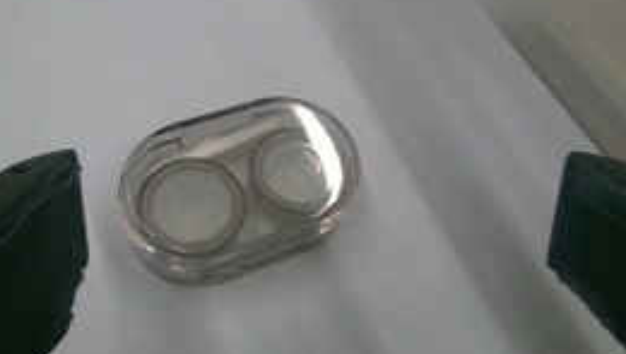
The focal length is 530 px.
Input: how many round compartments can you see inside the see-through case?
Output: there are two round compartments inside it.
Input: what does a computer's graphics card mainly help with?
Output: drawing images and video
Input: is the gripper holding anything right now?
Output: no, the gripper isn't holding anything.
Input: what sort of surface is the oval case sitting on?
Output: a plain, whitish flat surface
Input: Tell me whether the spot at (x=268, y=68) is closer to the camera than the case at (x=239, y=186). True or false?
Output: False.
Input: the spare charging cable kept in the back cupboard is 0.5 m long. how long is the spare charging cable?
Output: the spare charging cable is 0.5 m long.
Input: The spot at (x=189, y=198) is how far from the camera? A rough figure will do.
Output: About 13 cm.
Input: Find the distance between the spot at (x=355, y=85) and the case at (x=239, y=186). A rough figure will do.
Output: About 7 cm.
